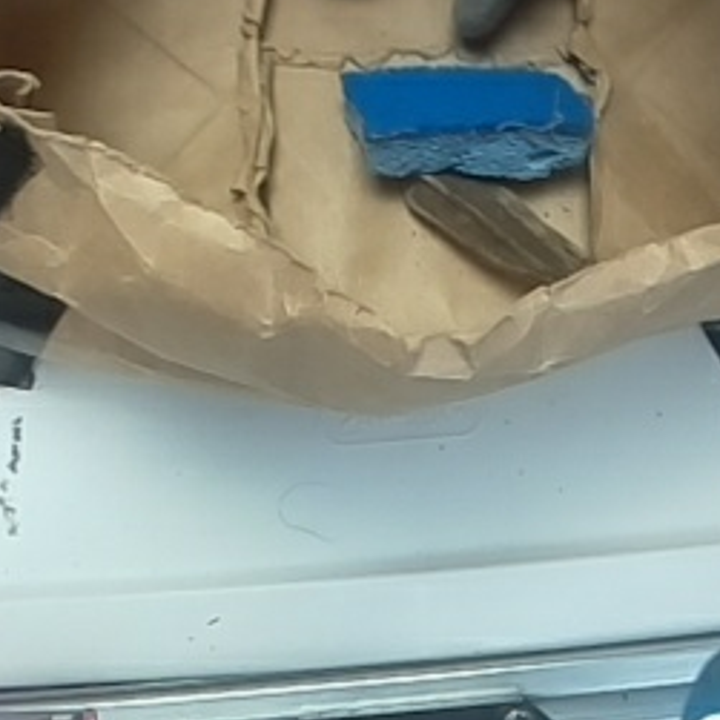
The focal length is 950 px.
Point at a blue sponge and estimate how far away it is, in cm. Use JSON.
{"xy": [489, 124], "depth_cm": 27.3}
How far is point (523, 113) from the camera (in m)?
0.274
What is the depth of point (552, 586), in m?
0.284
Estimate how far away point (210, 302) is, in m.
0.170
